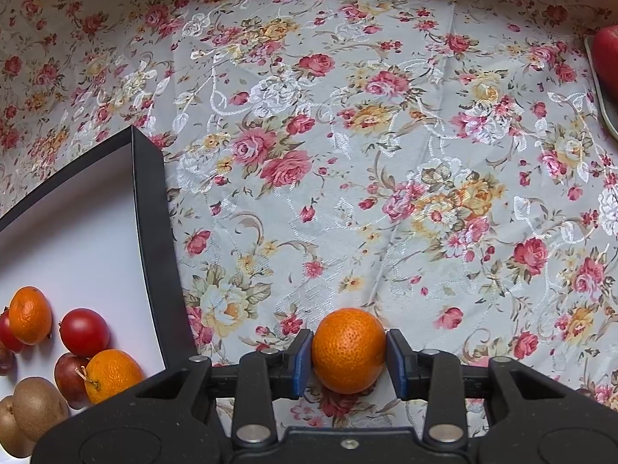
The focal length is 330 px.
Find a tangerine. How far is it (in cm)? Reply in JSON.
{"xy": [110, 371], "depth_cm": 13.5}
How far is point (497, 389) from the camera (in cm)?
7.8
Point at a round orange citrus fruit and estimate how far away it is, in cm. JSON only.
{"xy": [349, 343], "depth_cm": 13.5}
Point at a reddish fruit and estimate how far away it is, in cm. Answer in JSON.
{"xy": [84, 331], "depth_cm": 14.1}
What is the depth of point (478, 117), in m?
0.190
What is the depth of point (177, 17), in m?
0.212
